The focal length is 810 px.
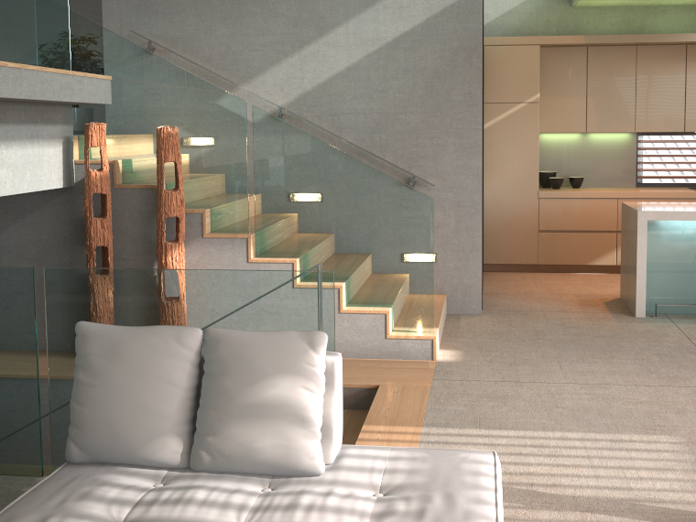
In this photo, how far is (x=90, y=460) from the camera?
3.04m

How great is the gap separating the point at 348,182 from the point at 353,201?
14cm

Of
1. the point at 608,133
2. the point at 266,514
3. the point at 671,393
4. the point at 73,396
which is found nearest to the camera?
the point at 266,514

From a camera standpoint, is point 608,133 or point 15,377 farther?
point 608,133

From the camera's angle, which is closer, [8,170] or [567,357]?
[8,170]

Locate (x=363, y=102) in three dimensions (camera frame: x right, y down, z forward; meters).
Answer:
(0.13, -1.35, 6.81)

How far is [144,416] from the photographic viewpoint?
2.96 meters

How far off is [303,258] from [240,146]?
90 centimetres

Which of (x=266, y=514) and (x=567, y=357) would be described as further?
(x=567, y=357)

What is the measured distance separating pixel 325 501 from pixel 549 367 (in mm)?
3078

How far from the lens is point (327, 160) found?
5.60 metres

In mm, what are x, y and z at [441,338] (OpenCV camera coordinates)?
(716, 585, 6189)

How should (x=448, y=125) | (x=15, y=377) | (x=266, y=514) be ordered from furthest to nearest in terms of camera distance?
(x=448, y=125), (x=15, y=377), (x=266, y=514)

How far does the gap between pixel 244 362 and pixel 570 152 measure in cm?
704

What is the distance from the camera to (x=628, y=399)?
4.73 metres

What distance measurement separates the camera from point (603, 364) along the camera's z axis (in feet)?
17.9

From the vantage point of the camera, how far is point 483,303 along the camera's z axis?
7357mm

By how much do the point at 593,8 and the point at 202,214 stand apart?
18.1 feet

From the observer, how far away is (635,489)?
3.59 meters

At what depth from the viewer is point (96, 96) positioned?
548cm

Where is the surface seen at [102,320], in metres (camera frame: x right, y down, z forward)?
(-1.10, 0.26, 3.74)

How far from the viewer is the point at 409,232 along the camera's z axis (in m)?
5.59

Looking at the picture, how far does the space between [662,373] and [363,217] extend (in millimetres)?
2230
